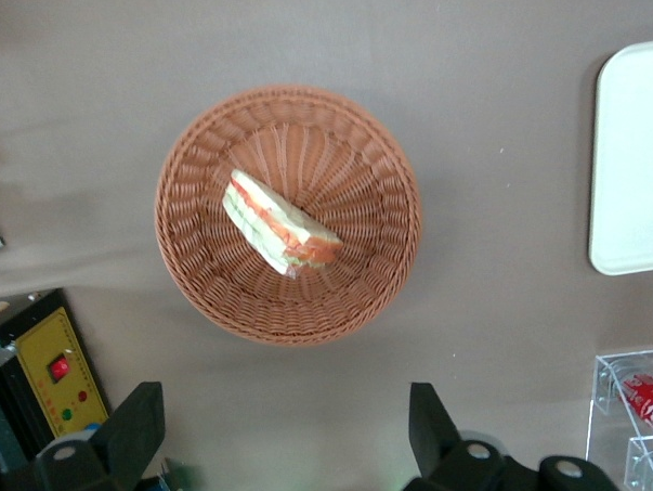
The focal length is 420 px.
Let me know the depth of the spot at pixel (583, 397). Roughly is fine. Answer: approx. 597 millimeters
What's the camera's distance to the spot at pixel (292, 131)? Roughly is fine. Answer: approx. 477 millimeters
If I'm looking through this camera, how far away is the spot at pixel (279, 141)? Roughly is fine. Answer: approx. 479 millimeters
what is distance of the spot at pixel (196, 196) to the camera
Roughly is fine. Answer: approx. 488 millimeters
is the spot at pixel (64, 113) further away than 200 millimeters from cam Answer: yes
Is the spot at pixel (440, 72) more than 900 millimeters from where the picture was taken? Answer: no
